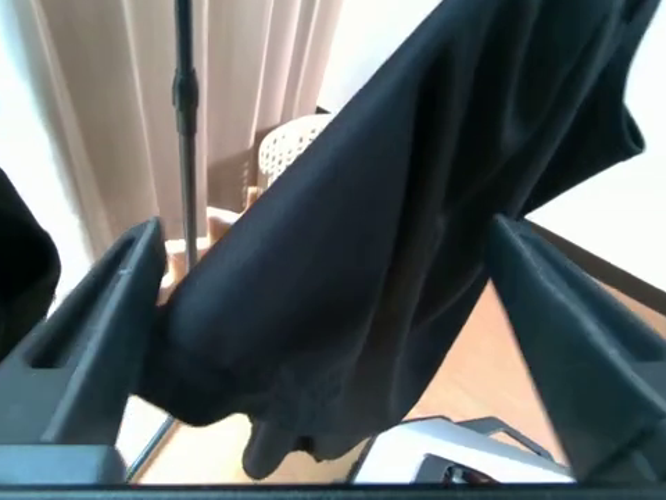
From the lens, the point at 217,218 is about 1.46m away.
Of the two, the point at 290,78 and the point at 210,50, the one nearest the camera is the point at 210,50.
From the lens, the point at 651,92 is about 1.26m away.
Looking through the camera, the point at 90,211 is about 0.87m away.
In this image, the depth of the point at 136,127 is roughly 0.83m.
